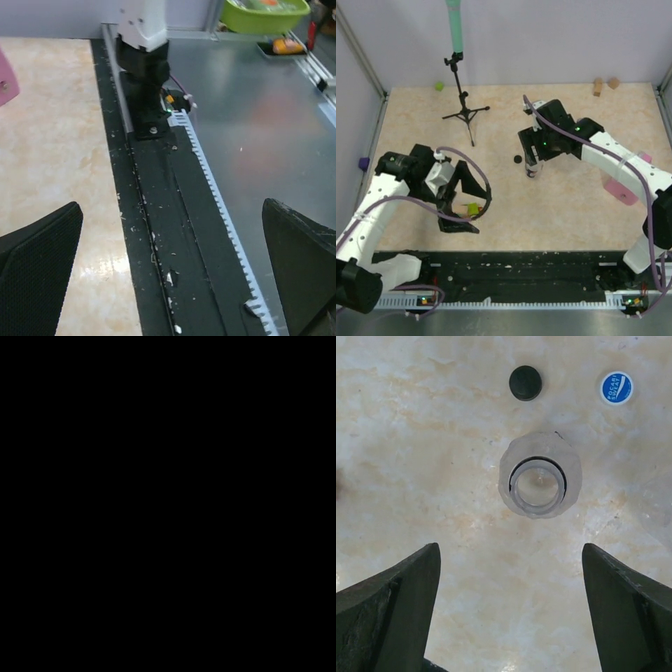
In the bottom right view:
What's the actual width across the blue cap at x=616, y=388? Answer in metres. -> 0.027
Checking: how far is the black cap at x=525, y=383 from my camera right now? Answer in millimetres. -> 273
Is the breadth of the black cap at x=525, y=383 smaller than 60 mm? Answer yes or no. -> Yes.
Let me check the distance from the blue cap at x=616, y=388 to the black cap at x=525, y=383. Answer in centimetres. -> 8.1
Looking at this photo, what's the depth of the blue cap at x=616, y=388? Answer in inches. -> 10.4
